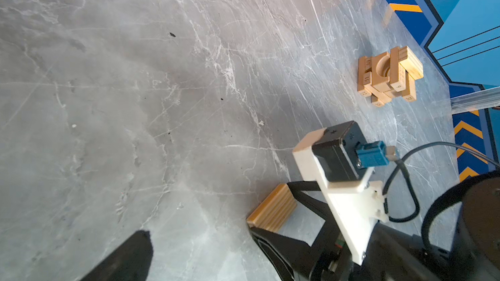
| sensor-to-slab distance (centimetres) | 25 |
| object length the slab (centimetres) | 5 |
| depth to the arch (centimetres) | 41 |
